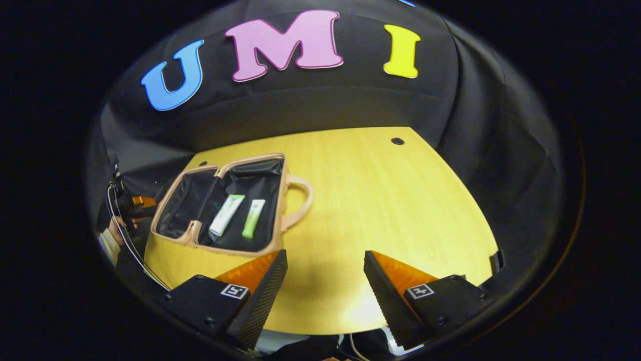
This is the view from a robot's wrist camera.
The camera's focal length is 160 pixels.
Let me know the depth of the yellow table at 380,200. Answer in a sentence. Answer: The camera is separated from the yellow table at 380,200 by 38.8 cm.
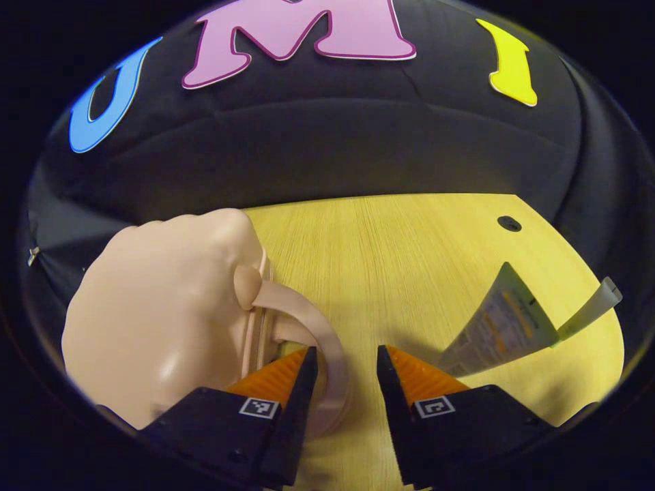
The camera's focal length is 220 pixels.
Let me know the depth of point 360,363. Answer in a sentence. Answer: The camera is separated from point 360,363 by 19.4 cm.
